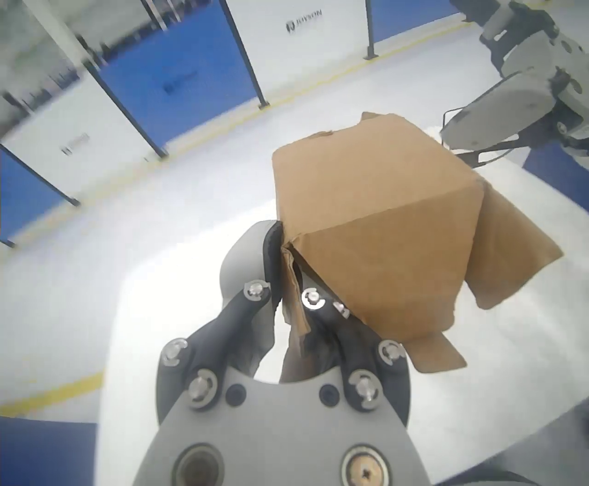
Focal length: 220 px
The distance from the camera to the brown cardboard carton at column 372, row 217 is 4 in.
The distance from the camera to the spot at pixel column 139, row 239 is 78 in.
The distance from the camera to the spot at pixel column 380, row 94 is 81 in.
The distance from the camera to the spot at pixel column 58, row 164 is 101 in.
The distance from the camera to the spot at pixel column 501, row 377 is 10 in.
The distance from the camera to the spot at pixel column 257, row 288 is 4 in.
